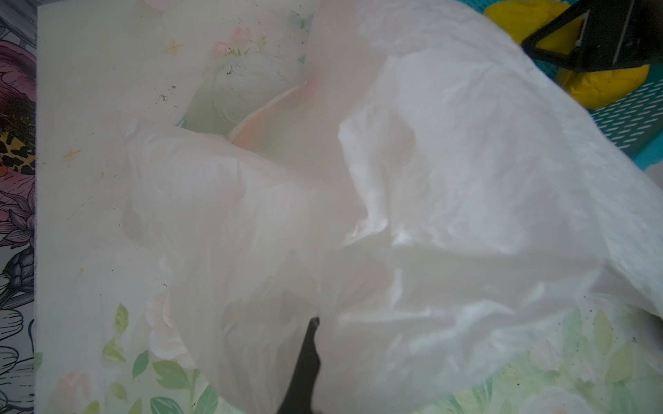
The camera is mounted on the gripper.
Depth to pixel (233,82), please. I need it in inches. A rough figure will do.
13 in
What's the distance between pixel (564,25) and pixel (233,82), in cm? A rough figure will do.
41 cm
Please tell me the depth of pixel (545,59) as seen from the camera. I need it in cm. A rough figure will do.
26 cm
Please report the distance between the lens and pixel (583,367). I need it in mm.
266 mm
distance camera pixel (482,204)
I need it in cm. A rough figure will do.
7 cm
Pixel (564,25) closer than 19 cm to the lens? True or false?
false
